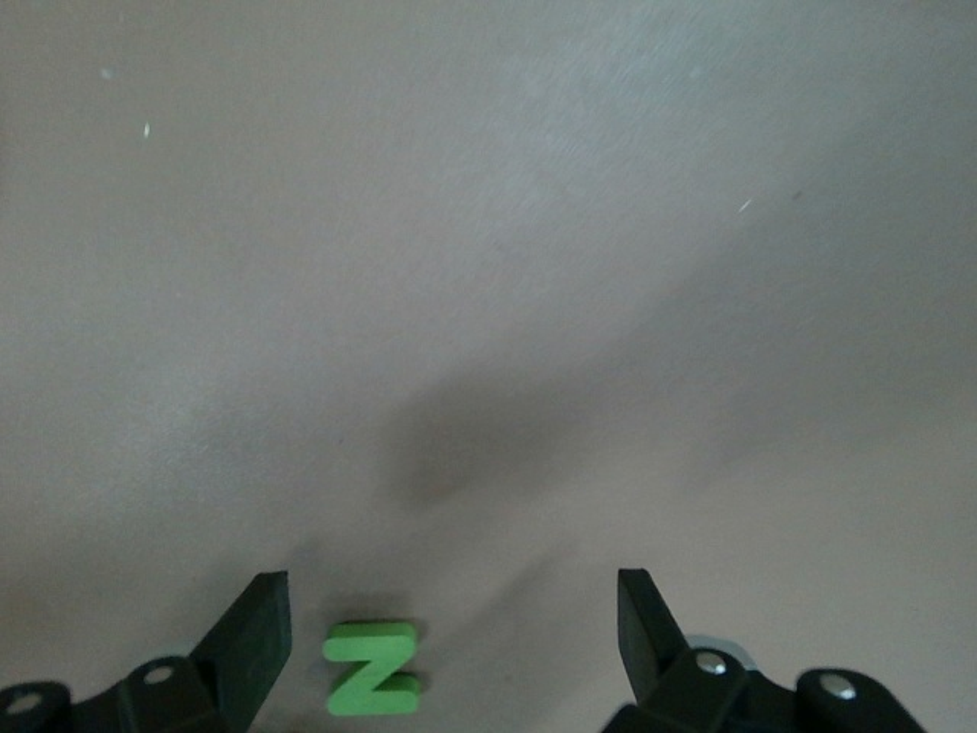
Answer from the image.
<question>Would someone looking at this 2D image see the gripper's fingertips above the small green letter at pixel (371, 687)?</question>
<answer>yes</answer>
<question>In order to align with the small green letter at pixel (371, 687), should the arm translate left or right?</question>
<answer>left</answer>
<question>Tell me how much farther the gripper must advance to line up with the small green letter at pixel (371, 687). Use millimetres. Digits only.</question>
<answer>35</answer>
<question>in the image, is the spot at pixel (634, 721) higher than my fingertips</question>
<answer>no</answer>
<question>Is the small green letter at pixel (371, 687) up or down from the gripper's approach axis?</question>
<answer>down</answer>
